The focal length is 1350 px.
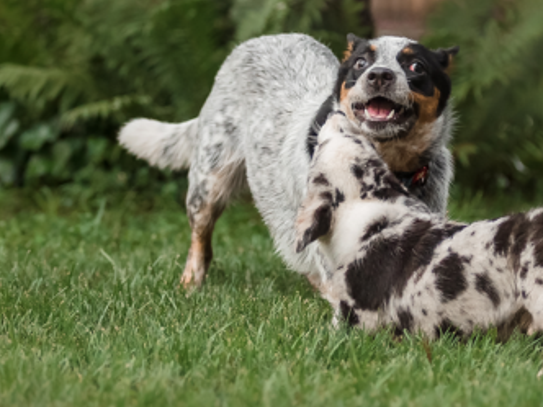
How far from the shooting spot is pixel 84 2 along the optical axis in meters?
7.93

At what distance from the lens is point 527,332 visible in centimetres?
405

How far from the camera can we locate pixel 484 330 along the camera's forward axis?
400 cm

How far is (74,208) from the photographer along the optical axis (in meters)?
7.52

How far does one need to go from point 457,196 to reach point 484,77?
2.25ft

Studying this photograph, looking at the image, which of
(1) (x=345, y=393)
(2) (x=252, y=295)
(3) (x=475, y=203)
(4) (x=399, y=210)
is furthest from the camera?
(3) (x=475, y=203)

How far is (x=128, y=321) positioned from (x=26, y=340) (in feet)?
1.25

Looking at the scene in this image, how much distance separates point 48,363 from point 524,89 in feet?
14.9

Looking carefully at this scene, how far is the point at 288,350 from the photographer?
12.9 feet

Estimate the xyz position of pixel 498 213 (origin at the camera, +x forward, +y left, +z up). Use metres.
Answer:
(6.98, -1.18, -0.05)

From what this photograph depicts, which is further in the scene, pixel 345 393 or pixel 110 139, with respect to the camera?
pixel 110 139

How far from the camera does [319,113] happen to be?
496 centimetres

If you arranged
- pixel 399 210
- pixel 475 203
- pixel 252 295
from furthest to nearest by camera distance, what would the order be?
pixel 475 203 > pixel 252 295 > pixel 399 210

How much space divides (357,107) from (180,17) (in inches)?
117

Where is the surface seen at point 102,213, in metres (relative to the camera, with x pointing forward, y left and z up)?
(7.04, 0.87, -0.05)

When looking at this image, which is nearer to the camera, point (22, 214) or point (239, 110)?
point (239, 110)

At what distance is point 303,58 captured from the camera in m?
5.67

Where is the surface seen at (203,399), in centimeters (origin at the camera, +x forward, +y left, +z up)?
(332, 17, -48)

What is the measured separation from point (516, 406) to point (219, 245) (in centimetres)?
336

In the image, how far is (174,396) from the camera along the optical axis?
133 inches

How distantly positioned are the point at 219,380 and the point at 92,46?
448cm

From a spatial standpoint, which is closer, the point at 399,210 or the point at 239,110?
the point at 399,210

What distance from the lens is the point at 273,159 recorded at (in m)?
5.28
